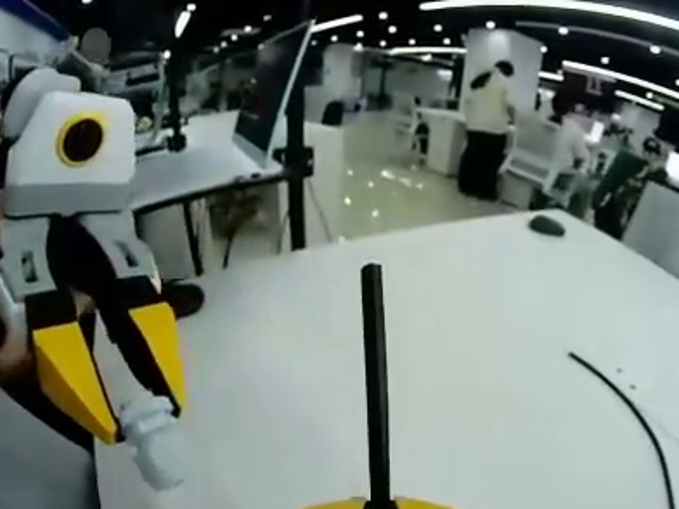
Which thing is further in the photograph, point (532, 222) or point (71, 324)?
point (532, 222)

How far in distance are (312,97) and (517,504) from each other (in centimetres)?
554.8

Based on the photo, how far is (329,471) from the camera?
0.885ft

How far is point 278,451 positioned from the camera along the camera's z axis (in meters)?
0.287

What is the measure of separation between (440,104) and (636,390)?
18.709ft

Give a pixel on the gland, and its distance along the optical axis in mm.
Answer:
(155, 451), 96 mm

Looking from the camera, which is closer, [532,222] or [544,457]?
[544,457]

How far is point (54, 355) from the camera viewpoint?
0.313 feet

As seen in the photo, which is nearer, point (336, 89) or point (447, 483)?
point (447, 483)

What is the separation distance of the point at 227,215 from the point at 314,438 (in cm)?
239.0

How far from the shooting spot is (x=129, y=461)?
260 mm

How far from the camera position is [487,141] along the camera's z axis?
121.94 inches

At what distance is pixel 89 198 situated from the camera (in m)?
0.163

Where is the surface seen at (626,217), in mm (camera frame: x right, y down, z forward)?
(1836, -340, 1856)

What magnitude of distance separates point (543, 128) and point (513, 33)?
3505mm

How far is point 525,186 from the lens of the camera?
2.997 m

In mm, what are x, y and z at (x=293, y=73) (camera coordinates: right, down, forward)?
(-71, -273, 499)

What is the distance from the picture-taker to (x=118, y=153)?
6.58 inches
